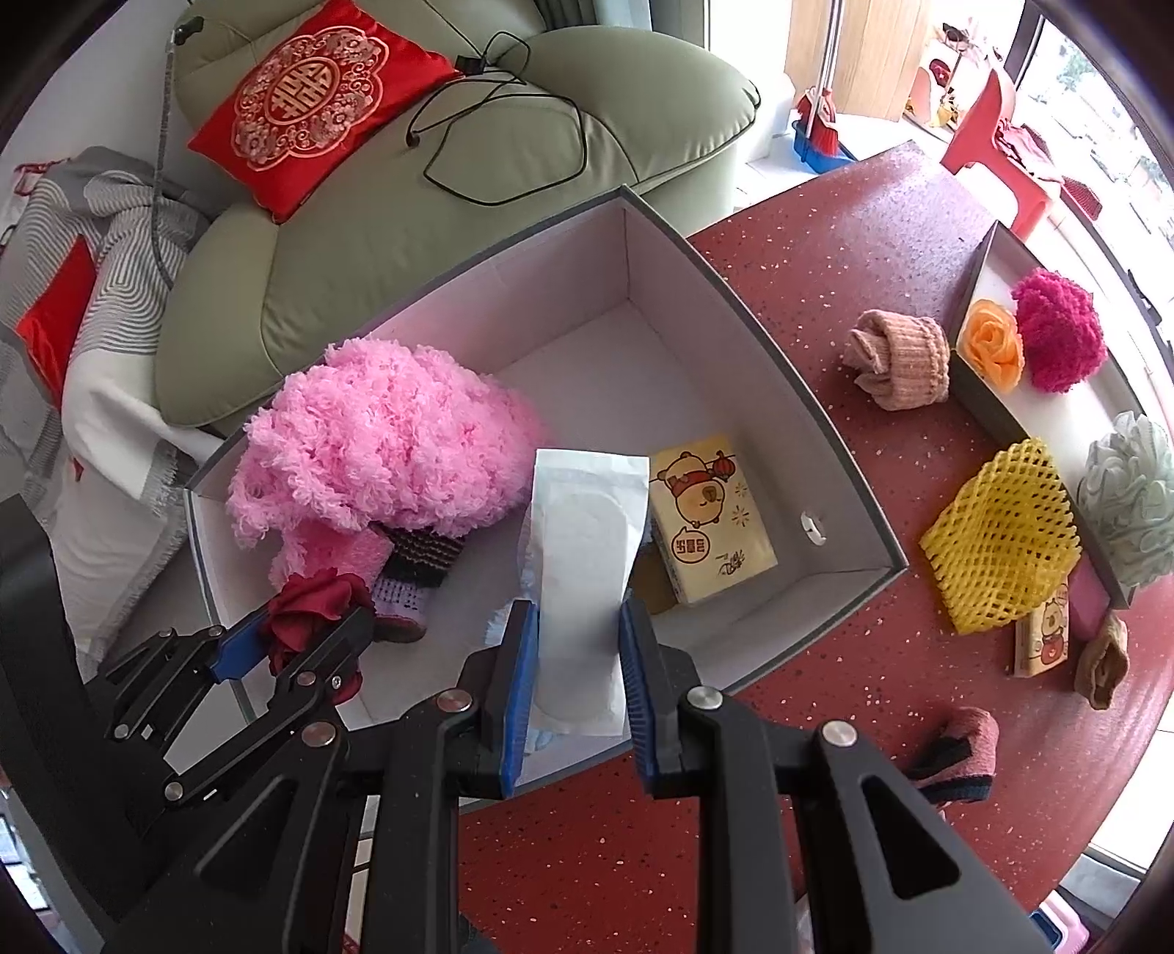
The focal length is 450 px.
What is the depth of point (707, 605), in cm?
23.0
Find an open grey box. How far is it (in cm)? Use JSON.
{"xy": [844, 470], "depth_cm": 14.5}
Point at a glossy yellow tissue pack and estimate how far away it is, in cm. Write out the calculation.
Pixel: (709, 529)
Opposite edges: (677, 446), (730, 588)
Apparent size = √((730 − 677)² + (588 − 446)²) = 152 px
Actual size ≈ 7.4 cm
Depth = focal length × actual size / apparent size = 450 × 7.4 / 152 = 21.9 cm
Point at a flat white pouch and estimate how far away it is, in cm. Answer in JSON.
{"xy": [580, 544], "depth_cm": 12.5}
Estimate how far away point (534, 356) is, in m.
0.271
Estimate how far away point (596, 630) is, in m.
0.124
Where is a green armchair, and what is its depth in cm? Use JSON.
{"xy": [382, 243], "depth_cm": 45.1}
